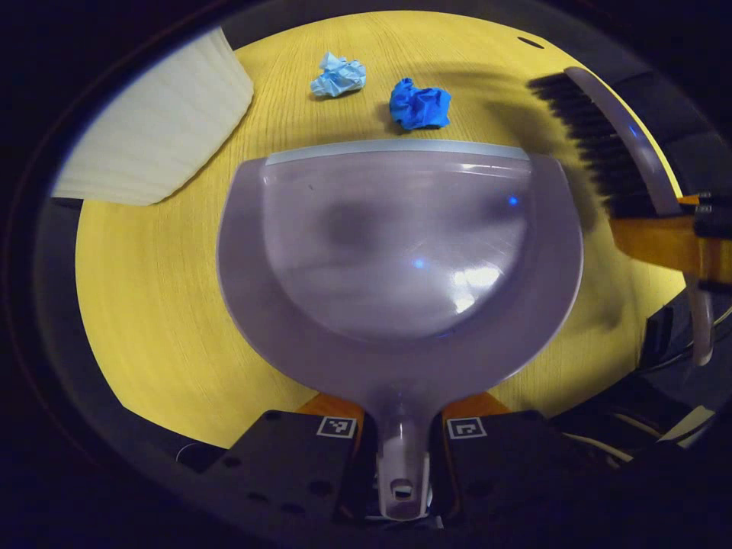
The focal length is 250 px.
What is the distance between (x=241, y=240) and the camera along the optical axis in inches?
5.35

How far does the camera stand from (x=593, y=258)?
0.460 feet

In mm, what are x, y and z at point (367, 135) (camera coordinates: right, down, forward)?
(-3, -118, 153)

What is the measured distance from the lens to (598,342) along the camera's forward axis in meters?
0.137

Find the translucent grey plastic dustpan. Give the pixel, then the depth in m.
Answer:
(402, 252), 0.139 m

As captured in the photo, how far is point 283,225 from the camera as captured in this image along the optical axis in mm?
149

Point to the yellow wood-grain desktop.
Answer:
(158, 321)

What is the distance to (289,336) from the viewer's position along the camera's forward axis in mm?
126

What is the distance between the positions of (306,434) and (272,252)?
0.391 feet

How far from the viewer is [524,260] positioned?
0.125 meters

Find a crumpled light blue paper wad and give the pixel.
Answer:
(338,77)

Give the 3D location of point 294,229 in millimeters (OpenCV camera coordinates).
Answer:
(-46, -33, 148)

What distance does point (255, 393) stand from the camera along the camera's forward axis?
6.12 inches

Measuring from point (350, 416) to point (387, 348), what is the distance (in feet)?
0.176

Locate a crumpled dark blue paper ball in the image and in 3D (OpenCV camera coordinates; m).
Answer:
(420,105), at (0.032, -0.135, 0.127)

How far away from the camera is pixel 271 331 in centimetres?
12.2

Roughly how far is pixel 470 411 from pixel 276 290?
12.8 centimetres

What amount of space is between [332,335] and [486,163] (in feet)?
0.517
